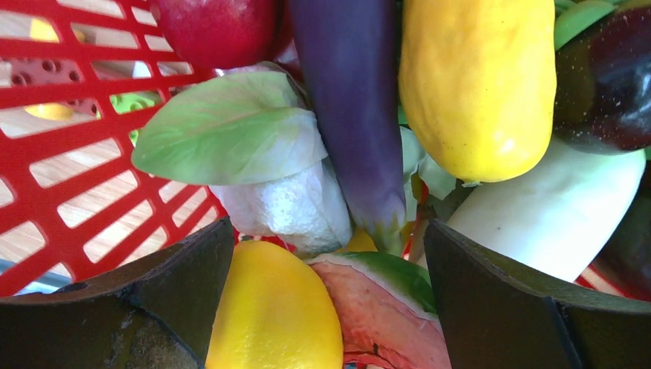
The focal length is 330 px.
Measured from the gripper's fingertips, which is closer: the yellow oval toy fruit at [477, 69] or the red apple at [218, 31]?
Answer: The yellow oval toy fruit.
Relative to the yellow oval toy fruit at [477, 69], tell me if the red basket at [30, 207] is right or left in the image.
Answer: Left.
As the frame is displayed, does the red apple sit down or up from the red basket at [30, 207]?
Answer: Up.
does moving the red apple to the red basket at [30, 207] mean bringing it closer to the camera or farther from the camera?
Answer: Closer.
